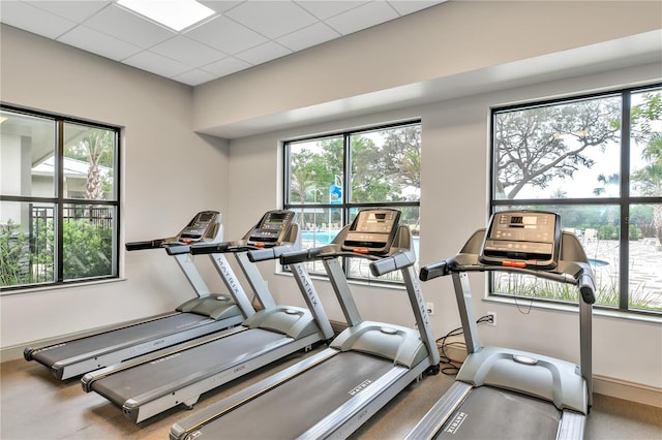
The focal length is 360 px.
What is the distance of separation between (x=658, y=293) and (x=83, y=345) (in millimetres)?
5169

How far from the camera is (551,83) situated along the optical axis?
3.29m

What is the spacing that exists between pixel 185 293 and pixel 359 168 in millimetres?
3098

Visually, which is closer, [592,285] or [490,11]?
[592,285]

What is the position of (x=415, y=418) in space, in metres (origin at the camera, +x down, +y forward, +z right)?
(1.45, 2.65, 0.61)

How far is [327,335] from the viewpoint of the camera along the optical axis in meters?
4.00

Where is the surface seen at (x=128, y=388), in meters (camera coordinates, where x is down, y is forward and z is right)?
(1.25, 2.71, -1.50)

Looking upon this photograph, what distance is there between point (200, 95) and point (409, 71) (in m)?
3.25

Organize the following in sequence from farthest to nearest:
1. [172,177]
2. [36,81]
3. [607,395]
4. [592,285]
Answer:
[172,177] > [36,81] > [607,395] > [592,285]

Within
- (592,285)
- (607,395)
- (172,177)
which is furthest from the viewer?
(172,177)

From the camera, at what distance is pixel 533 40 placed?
9.19ft

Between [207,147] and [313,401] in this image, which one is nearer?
[313,401]

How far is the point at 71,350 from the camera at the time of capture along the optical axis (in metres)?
3.44

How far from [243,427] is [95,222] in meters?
3.51

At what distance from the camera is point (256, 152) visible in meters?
5.55

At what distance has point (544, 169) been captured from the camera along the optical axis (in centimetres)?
345

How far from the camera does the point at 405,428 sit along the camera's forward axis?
2.54 m

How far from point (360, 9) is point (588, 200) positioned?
2643 mm

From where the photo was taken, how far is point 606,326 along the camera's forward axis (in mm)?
3002

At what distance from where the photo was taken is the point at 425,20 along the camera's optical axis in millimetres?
3299

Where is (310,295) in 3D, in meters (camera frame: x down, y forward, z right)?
(0.81, 3.91, -0.22)

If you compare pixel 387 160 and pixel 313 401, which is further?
pixel 387 160

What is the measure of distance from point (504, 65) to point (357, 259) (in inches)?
105
